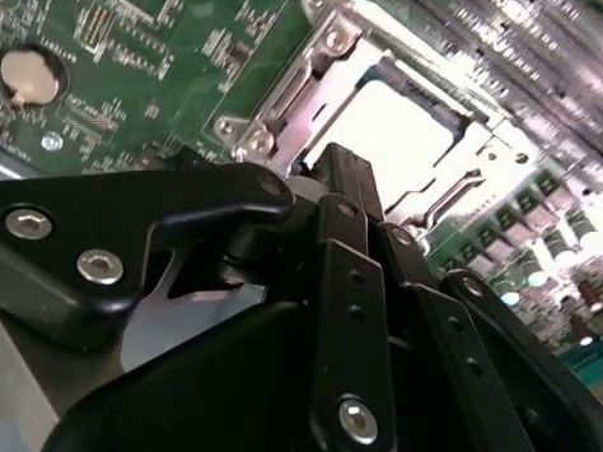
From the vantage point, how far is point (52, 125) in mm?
190

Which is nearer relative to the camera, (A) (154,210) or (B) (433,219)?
(A) (154,210)

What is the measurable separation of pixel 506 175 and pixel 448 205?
0.080 ft

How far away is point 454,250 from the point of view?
0.213 meters

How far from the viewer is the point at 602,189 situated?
191mm

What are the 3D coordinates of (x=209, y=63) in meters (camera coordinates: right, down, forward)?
(-0.032, -0.056, 0.172)

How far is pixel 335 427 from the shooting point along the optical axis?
6.1 cm

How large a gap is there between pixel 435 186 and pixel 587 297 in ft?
0.293

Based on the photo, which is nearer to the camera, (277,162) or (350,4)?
(350,4)

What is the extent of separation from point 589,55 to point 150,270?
15.1 cm

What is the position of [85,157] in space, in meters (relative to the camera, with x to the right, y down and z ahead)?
(-0.085, -0.027, 0.198)

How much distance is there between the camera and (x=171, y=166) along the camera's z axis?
0.615 feet

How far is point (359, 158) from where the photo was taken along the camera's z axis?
154mm

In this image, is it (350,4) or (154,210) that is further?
(350,4)

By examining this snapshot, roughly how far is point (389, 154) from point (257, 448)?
0.133 m

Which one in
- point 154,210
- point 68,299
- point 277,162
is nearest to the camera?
point 68,299

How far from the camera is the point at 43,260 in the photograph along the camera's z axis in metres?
0.069

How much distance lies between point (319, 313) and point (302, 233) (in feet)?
0.118

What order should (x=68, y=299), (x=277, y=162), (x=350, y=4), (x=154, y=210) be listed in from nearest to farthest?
(x=68, y=299), (x=154, y=210), (x=350, y=4), (x=277, y=162)

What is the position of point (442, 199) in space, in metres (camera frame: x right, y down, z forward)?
(0.054, -0.010, 0.192)

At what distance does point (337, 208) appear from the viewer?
0.385ft

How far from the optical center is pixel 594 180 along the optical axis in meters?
0.189

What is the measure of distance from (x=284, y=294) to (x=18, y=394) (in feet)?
0.159
